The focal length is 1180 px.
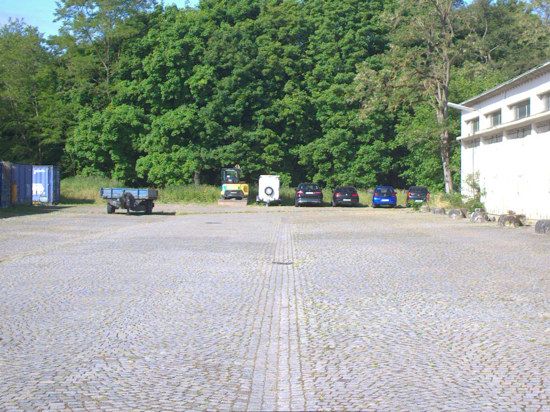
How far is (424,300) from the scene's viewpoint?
603 inches

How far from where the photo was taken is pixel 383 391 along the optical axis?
8.73 metres

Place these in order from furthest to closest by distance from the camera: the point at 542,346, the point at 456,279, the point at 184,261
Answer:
1. the point at 184,261
2. the point at 456,279
3. the point at 542,346

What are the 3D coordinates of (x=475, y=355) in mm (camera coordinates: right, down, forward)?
(1758, 1303, 10315)

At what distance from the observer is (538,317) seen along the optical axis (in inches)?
512

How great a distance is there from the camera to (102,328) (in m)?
12.3

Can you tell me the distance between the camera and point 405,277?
1924 centimetres

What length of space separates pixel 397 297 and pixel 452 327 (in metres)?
3.61

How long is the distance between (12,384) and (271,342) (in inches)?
134

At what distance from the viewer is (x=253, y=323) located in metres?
13.1

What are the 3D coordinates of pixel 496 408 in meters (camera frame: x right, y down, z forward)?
(1.49, 1.36, 7.91)

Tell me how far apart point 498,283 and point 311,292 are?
2.89m

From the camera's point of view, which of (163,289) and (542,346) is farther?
(163,289)

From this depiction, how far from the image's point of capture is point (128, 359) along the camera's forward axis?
1009 cm

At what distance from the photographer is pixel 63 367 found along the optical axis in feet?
31.9

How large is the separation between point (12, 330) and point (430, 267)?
1069cm

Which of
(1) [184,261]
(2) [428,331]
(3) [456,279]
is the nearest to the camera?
(2) [428,331]

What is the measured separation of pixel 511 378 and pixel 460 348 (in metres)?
1.72

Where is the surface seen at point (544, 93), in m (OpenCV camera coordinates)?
(10.28, -4.24, 44.75)

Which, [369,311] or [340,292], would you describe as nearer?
[369,311]

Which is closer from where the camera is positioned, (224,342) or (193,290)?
(224,342)

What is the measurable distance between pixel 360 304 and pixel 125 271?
6.62m

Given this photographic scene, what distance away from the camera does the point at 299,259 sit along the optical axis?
25734mm
